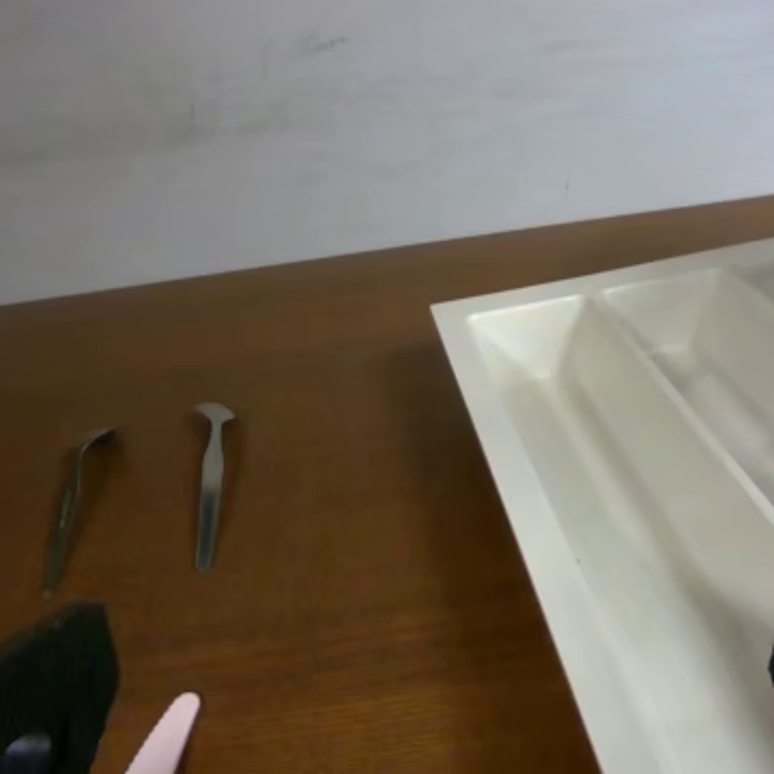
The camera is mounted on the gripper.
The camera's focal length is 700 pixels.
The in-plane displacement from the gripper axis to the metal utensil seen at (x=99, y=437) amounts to 21 centimetres to the left and 14 centimetres down.
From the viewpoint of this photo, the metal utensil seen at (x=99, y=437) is 42 centimetres away.
